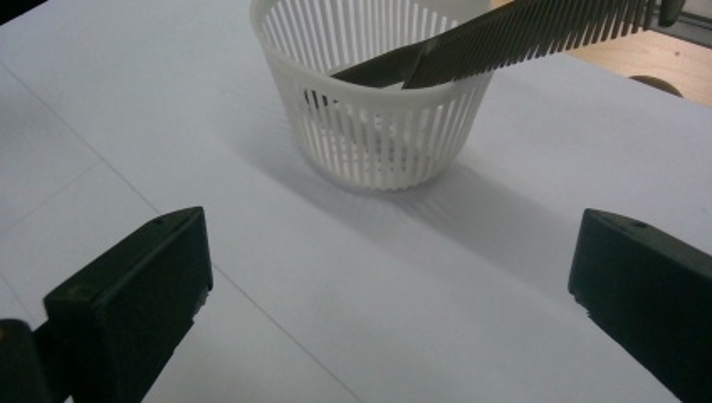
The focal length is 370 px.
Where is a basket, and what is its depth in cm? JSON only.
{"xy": [382, 136], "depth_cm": 18.8}
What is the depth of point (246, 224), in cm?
23.9
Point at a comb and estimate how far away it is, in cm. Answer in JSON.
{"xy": [528, 29], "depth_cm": 14.5}
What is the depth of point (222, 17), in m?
0.355
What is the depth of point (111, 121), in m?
0.295
